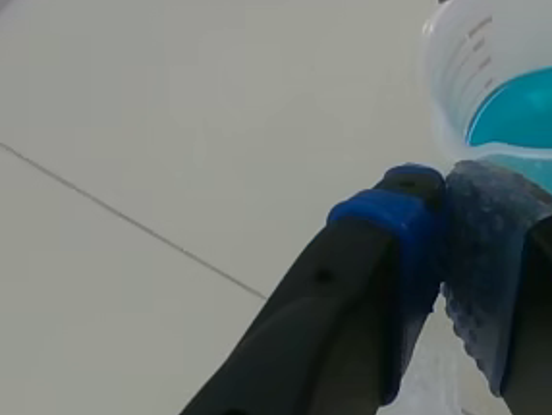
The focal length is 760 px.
Let me know the depth of point (323, 383).
A. 7 centimetres
B. 10 centimetres

A

Please tell me the depth of point (435, 151) as seen from the camera.
A. 12 centimetres
B. 20 centimetres
C. 59 centimetres
D. 34 centimetres

D

How far is point (294, 361) from where the picture was taken?
A. 4 centimetres
B. 7 centimetres

B

